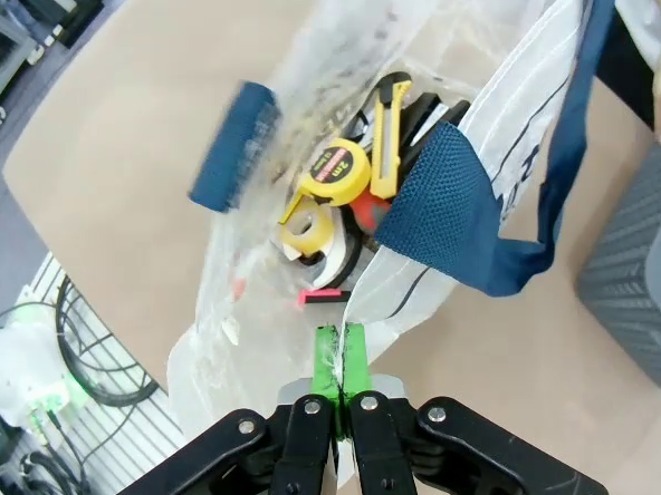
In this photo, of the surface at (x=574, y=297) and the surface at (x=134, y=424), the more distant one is the surface at (x=134, y=424).
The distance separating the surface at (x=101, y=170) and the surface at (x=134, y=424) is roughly 388 mm.
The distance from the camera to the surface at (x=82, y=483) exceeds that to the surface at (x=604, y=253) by 187 mm.
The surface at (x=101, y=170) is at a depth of 444 mm.
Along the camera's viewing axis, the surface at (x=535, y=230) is 377 mm out.
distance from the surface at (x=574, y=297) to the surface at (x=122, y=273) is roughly 500 mm
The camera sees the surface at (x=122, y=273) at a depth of 427 mm.
